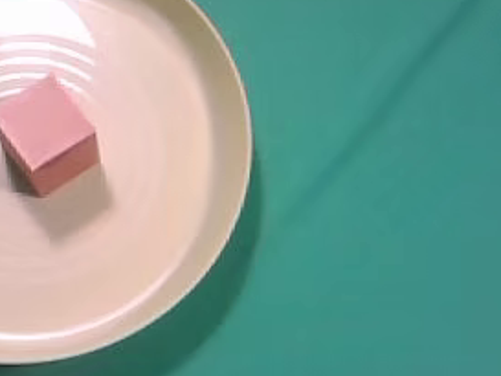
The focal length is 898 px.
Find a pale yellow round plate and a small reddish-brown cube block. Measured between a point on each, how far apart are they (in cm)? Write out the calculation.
Pale yellow round plate: pixel (169, 217), depth ≈ 37.8 cm
Small reddish-brown cube block: pixel (46, 136), depth ≈ 35.3 cm
Offset in the image plane ≈ 5.5 cm
Depth offset = 37.8 - 35.3 = 2.5 cm
Total distance = sqrt(offset in the image plane^2 + depth offset^2) = sqrt(5.5^2 + 2.5^2) = 6.0 cm
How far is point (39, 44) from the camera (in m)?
0.392
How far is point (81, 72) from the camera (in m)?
0.391
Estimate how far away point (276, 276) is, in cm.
38.6
